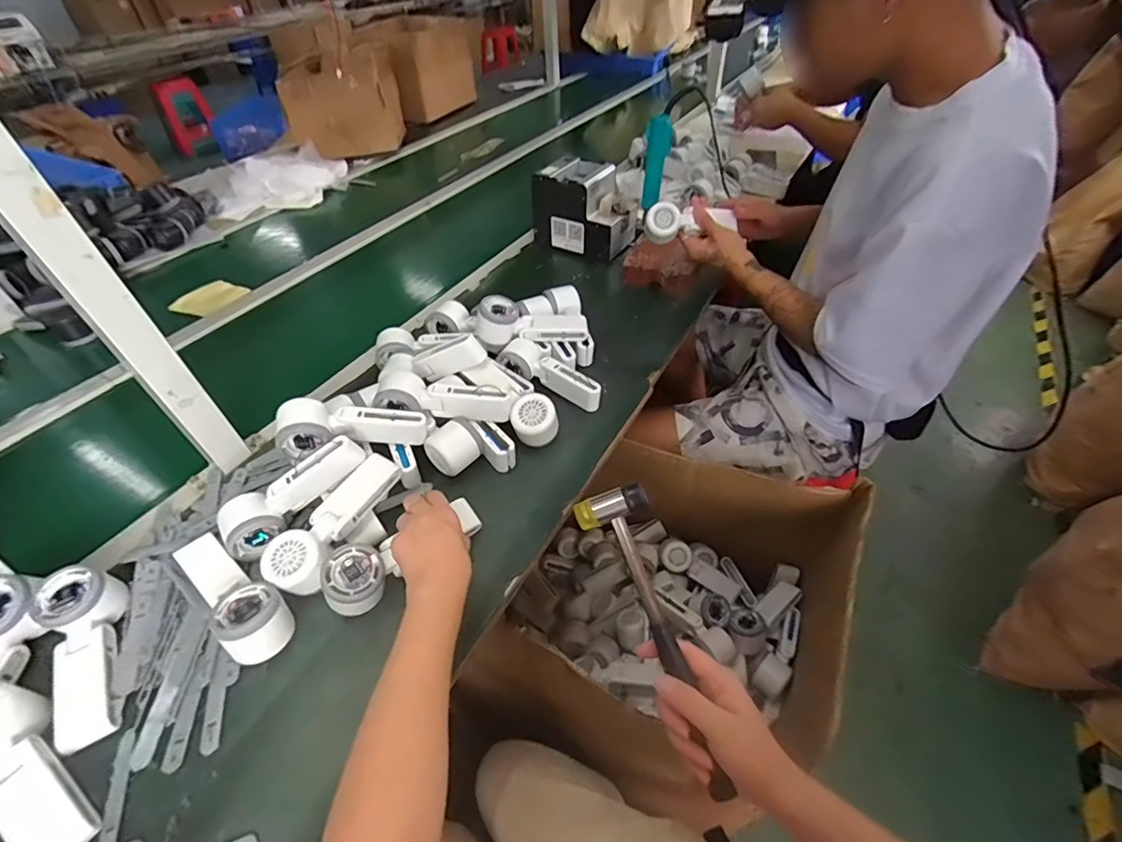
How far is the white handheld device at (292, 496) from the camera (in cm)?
56.4
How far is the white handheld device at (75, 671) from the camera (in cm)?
46.4
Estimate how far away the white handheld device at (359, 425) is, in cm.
60.3
